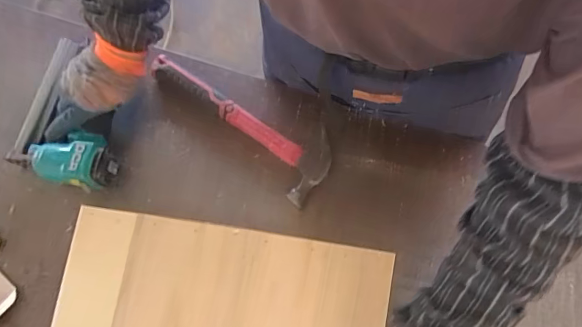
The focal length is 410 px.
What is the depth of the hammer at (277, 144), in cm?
62.4
